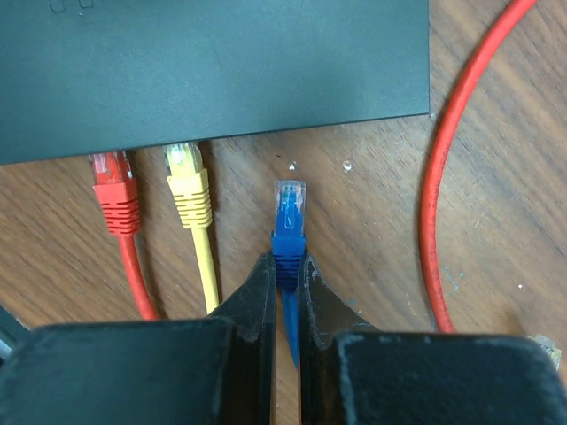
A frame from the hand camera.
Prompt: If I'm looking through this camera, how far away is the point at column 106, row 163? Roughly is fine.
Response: 13 cm

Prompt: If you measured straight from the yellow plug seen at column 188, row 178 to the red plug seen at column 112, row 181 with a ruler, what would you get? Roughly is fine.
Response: 3 cm

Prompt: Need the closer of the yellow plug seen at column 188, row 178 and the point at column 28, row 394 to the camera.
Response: the point at column 28, row 394

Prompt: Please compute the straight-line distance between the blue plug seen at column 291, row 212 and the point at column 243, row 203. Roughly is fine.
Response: 3 cm

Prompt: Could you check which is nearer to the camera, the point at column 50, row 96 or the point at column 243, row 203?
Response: the point at column 50, row 96

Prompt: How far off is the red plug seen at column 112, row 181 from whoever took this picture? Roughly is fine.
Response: 13 cm

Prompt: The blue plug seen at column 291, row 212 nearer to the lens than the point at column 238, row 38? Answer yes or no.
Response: no

